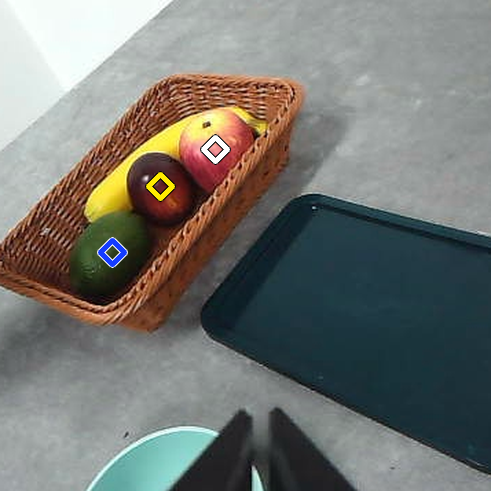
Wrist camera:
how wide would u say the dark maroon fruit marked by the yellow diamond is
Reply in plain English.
About 58 millimetres across.
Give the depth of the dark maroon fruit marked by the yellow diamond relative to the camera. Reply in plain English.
543 millimetres from the camera.
